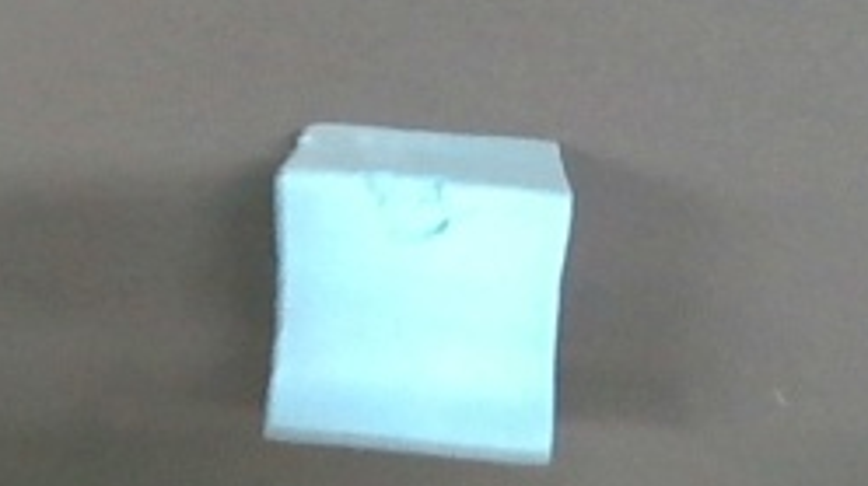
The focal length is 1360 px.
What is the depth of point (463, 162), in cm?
29.9
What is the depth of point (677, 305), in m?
0.339
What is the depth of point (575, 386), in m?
0.345
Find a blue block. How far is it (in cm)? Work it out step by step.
Pixel: (425, 239)
Edge pixels: (280, 281), (559, 304)
Size in the image = √((559 − 280)² + (304 − 281)²) = 280 px
Real size ≈ 5.6 cm
Depth = focal length × real size ÷ size in the image = 1360 × 5.6 ÷ 280 = 27.2 cm
